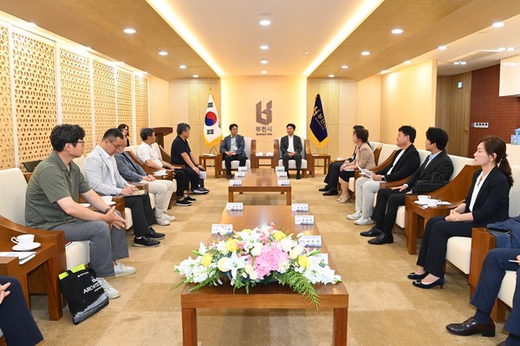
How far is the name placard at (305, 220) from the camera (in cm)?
273.6
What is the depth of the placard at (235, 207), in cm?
344.2
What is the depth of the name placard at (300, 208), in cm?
342.7
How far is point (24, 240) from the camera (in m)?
2.09
